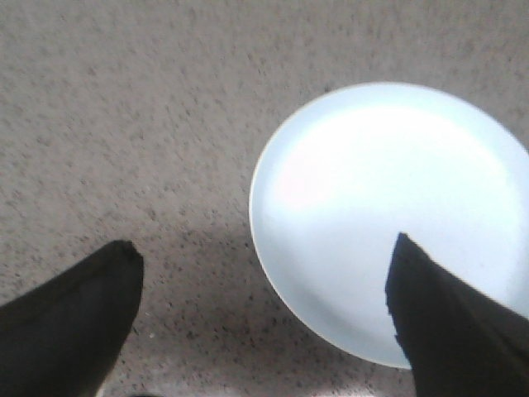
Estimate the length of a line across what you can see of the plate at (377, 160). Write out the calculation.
Real size ≈ 18.1 cm
Edge pixels: (389, 83), (389, 365)
Size in pixels = 365 - 83 = 282 px
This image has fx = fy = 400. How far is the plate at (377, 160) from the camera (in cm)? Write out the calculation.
Distance = focal length × real size / size in pixels = 400 × 18.1 / 282 = 25.7 cm
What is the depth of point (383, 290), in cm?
24.7
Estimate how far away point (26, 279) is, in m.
0.25
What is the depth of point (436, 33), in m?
0.33
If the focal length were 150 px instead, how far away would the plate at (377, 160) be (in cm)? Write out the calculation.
Distance = focal length × real size / size in pixels = 150 × 18.1 / 282 = 9.6 cm
